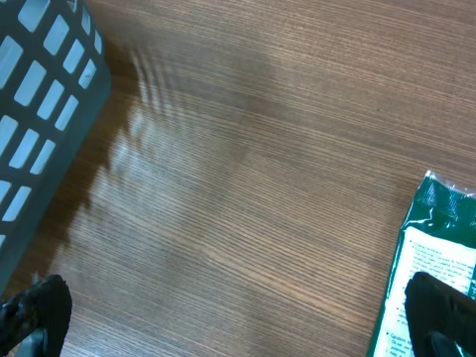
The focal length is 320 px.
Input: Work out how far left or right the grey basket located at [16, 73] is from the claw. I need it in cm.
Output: Just about 12.6 centimeters to the left.
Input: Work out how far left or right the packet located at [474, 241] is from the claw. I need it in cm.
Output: Just about 17.3 centimeters to the right.
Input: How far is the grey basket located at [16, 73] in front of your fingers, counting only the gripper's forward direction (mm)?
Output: About 118 millimeters.
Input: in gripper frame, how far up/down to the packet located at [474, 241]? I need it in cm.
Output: Move 7.2 centimeters down.
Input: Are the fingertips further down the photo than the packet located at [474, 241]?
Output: Yes.
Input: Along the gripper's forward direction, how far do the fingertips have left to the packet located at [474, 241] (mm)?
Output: 120 millimeters along the approach axis.
